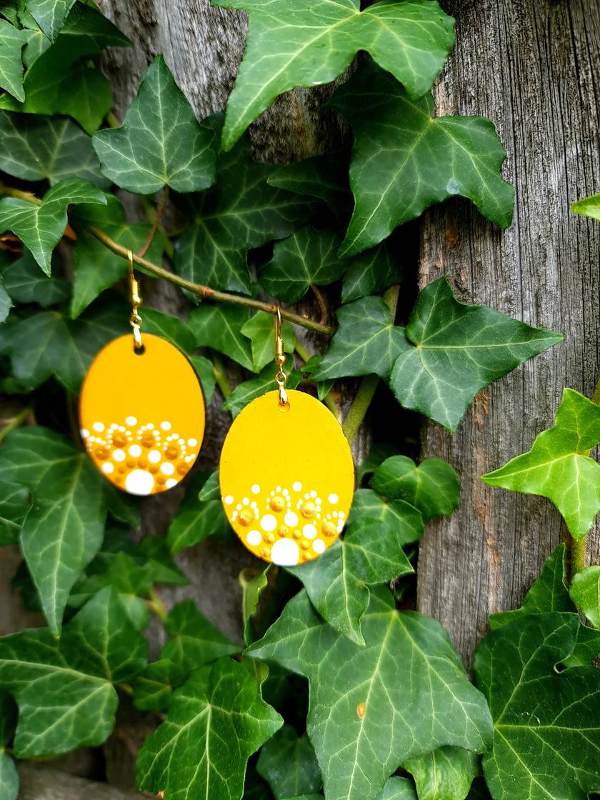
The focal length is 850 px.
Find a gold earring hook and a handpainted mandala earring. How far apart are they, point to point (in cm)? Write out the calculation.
Gold earring hook: pixel (134, 304), depth ≈ 21.2 cm
Handpainted mandala earring: pixel (286, 473), depth ≈ 19.6 cm
Gap in the image plane ≈ 5.6 cm
Depth gap = 21.2 − 19.6 = 1.6 cm
Distance = √(gap in the image plane² + depth gap²) = √(5.6² + 1.6²) = 5.8 cm
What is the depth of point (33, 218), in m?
0.207
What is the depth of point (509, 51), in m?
0.199
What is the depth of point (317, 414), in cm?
19.9
